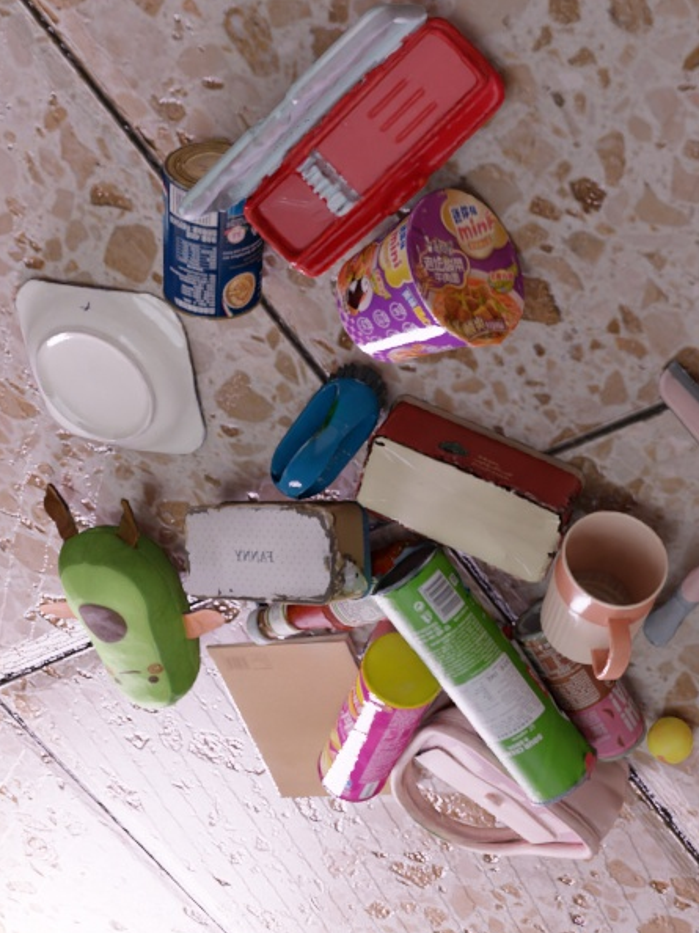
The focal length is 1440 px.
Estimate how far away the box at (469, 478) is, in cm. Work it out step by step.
Opposite edges: (370, 443), (563, 530)
Real size parallel to the image plane ≈ 16.7 cm
Size in pixels = √((563 − 370)² + (530 − 443)²) = 212 px
Distance = focal length × real size ÷ size in pixels = 1440 × 16.7 ÷ 212 = 113.4 cm
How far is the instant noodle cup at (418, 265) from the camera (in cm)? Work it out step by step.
Opposite edges: (336, 277), (524, 277)
Real size parallel to the image plane ≈ 13.2 cm
Size in pixels = 524 − 336 = 188 px
Distance = focal length × real size ÷ size in pixels = 1440 × 13.2 ÷ 188 = 101.1 cm
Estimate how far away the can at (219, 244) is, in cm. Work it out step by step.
Opposite edges: (214, 140), (213, 319)
Real size parallel to the image plane ≈ 13.2 cm
Size in pixels = √((214 − 213)² + (319 − 140)²) = 179 px
Distance = focal length × real size ÷ size in pixels = 1440 × 13.2 ÷ 179 = 106.2 cm
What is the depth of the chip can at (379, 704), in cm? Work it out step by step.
Opposite edges: (412, 648), (336, 799)
Real size parallel to the image plane ≈ 15.2 cm
Size in pixels = √((412 − 336)² + (799 − 648)²) = 169 px
Distance = focal length × real size ÷ size in pixels = 1440 × 15.2 ÷ 169 = 129.5 cm
